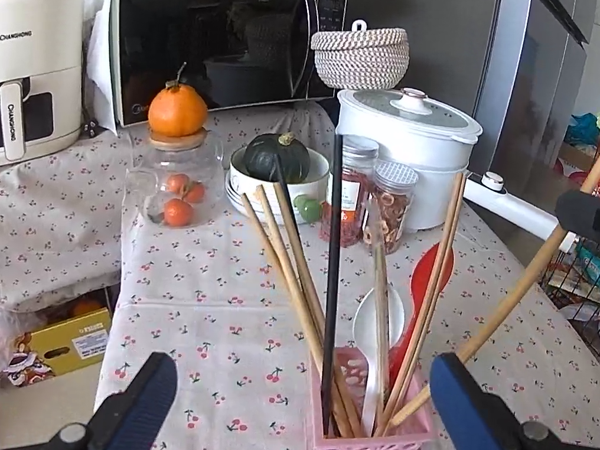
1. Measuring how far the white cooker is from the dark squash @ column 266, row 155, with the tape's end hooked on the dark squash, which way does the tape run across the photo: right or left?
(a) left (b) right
(b) right
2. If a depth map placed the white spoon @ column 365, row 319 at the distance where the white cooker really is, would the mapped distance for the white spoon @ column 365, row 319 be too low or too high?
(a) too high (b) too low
(a) too high
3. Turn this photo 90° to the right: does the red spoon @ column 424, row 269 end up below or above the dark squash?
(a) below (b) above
(a) below
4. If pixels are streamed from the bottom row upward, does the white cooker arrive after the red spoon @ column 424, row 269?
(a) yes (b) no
(a) yes
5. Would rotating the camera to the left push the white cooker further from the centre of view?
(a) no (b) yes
(b) yes
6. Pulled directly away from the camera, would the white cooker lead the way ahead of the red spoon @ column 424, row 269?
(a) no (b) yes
(b) yes
